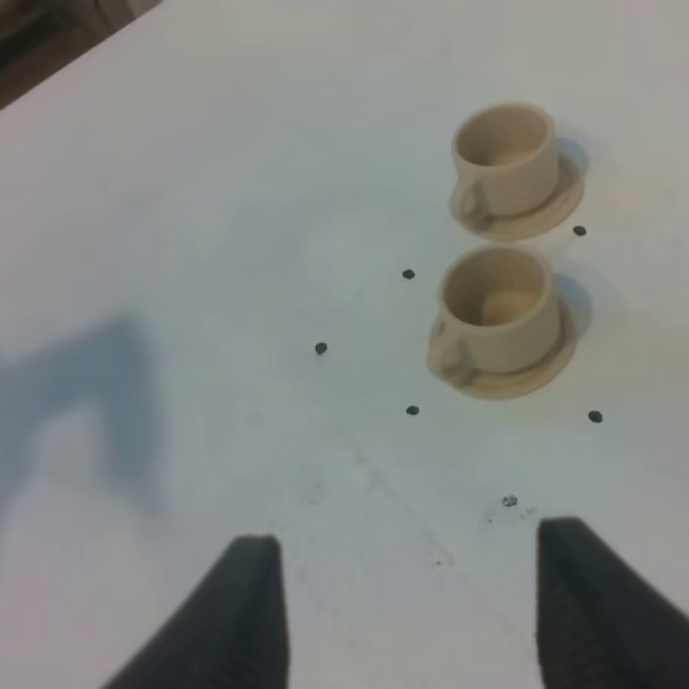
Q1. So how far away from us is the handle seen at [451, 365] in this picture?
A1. Roughly 42.9 cm from the viewpoint.

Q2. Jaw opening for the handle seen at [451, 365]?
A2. About 3.0 cm, judging by the image.

